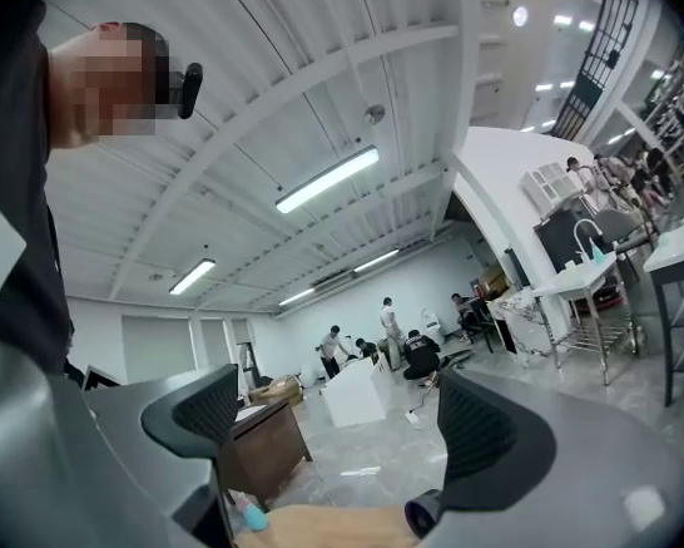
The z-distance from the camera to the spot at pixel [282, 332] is 16 ft.
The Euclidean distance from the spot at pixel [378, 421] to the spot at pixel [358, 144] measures 10 ft.
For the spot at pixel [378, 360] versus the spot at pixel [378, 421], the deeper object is the spot at pixel [378, 360].
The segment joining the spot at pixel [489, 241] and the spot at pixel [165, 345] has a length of 20 ft.
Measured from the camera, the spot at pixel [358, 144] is 6 ft away.
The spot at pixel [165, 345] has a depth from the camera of 9 ft.
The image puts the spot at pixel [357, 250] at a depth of 15 ft.
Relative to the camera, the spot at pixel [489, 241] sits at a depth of 8 ft.
